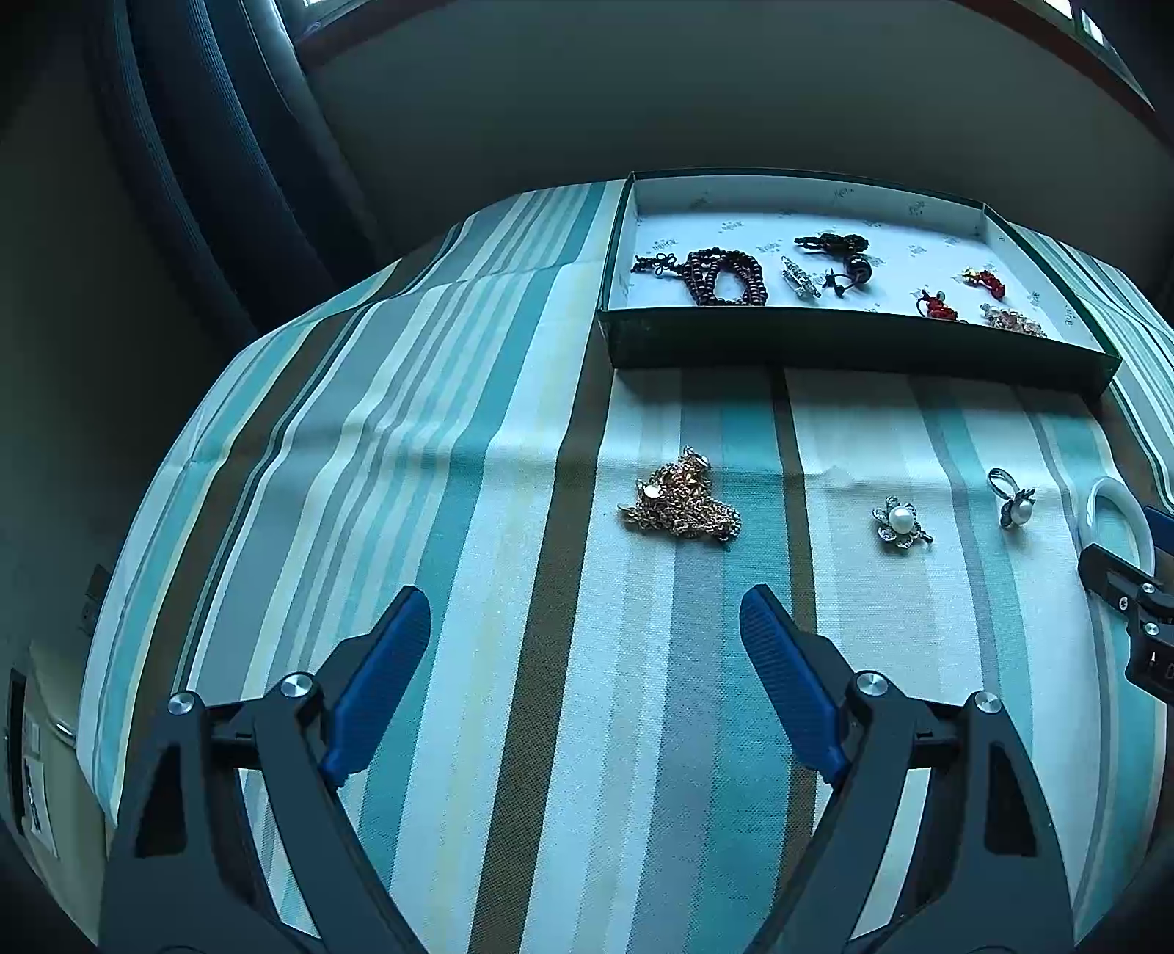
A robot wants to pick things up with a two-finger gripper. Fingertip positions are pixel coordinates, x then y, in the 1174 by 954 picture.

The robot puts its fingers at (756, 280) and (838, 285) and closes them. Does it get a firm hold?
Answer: No

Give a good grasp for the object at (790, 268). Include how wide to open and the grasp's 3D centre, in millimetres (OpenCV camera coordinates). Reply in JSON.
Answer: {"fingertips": [[774, 284], [821, 282]], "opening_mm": 32, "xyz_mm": [128, -116, 234]}

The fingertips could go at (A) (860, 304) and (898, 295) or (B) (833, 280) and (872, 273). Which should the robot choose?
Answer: B

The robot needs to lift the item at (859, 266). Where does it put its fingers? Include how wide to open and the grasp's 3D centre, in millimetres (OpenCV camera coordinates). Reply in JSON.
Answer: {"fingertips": [[828, 270], [885, 287]], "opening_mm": 39, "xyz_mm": [170, -124, 227]}

